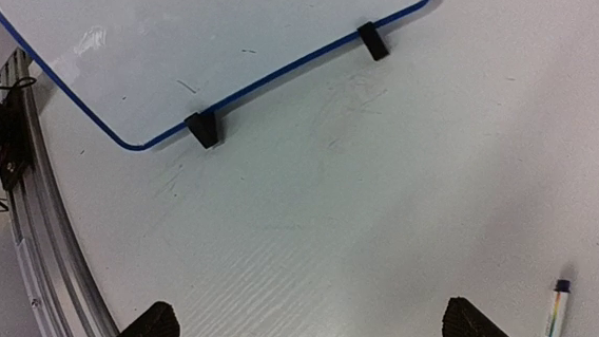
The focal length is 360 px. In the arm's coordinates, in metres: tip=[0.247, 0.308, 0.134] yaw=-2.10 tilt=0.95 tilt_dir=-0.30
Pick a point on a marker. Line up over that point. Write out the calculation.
Marker: at (561, 295)
Where the gripper would land: (378, 309)
Error right in the picture ≈ 0.120 m
Error up in the picture ≈ -0.006 m (as if seen from straight overhead; perspective puts the point's pixel above the landing spot)
Picture right, in the arm's axes = (cos(yaw), sin(yaw)) = (cos(-2.10), sin(-2.10)) = (-0.505, -0.863)
Picture up, in the arm's axes = (-sin(yaw), cos(yaw)) = (0.863, -0.505)
Move = error right × picture right + error up × picture up = 0.120 × (-0.505, -0.863) + (-0.006) × (0.863, -0.505) = (-0.066, -0.101) m
Target = tip + move = (0.247, 0.308) + (-0.066, -0.101) = (0.181, 0.207) m
Distance to move = √((-0.066)² + (-0.101)²) = 0.121 m
Lined up before moving (within 0.02 m)? 0.121 ≥ 0.02, so no
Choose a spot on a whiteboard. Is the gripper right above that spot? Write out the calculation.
Whiteboard: at (162, 0)
Where the gripper would land: (378, 309)
Error right in the picture ≈ -0.111 m
Error up in the picture ≈ 0.185 m
Picture right, in the arm's axes = (cos(yaw), sin(yaw)) = (cos(-2.10), sin(-2.10)) = (-0.505, -0.863)
Picture up, in the arm's axes = (-sin(yaw), cos(yaw)) = (0.863, -0.505)
Move = error right × picture right + error up × picture up = -0.111 × (-0.505, -0.863) + 0.185 × (0.863, -0.505) = (0.216, 0.002) m
Target = tip + move = (0.247, 0.308) + (0.216, 0.002) = (0.463, 0.310) m
Distance to move = √(0.216² + 0.002²) = 0.216 m
Lined up (within 0.02 m)? 0.216 ≥ 0.02, so no
